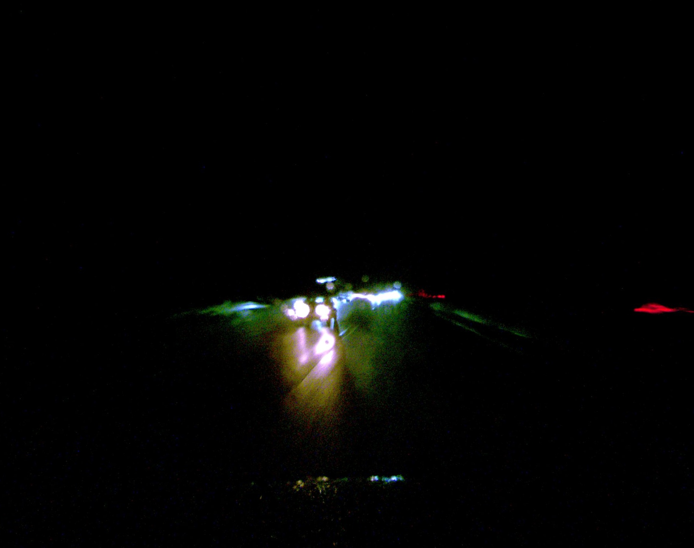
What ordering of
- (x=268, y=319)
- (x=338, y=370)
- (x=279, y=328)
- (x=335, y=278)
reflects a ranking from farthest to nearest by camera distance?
(x=335, y=278) → (x=268, y=319) → (x=279, y=328) → (x=338, y=370)

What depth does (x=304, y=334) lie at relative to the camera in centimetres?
1463

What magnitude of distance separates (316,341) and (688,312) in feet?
65.9

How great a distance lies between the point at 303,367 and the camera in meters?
8.05

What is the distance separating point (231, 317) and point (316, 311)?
1286cm

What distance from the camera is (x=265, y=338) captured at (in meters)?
13.8

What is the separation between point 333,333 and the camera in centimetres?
1469

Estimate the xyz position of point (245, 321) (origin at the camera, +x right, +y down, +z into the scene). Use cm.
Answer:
(-657, 311, 2363)

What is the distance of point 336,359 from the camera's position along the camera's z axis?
29.1 feet

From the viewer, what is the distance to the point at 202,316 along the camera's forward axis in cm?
2869

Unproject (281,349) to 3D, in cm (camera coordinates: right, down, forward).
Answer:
(-198, 231, 1084)

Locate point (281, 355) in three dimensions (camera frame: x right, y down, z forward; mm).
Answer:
(-1813, 2268, 9950)

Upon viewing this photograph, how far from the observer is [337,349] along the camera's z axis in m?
10.6

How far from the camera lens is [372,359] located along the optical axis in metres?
8.69

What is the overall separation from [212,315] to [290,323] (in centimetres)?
842

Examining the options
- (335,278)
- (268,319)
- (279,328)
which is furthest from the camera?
(335,278)

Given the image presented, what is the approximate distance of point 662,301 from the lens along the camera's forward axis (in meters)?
39.4

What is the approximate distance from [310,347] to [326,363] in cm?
283

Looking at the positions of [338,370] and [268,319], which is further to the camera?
[268,319]

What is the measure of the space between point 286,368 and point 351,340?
464cm

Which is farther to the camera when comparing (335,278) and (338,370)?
(335,278)

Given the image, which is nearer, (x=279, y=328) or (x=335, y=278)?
(x=279, y=328)

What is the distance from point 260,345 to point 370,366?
5498 mm
